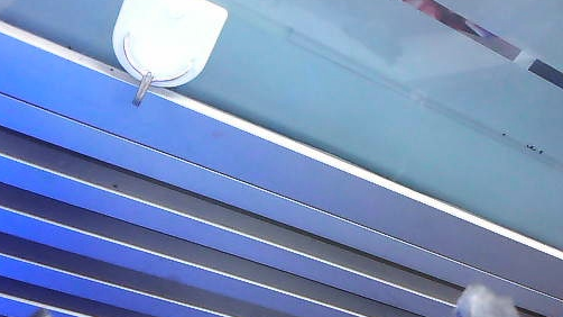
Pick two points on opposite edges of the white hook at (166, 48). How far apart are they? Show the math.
Real size ≈ 5.8 cm
Endpoints: (115, 26), (205, 66)
Size in the image = √((205 - 115)² + (66 - 26)²) = 98 px
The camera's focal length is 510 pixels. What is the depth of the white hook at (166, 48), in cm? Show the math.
Distance = focal length × real size / size in the image = 510 × 5.8 / 98 = 30.2 cm
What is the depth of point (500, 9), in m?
0.340
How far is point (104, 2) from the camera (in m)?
0.313
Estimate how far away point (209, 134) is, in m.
0.348
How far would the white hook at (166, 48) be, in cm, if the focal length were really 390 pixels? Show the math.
Distance = focal length × real size / size in the image = 390 × 5.8 / 98 = 23.1 cm
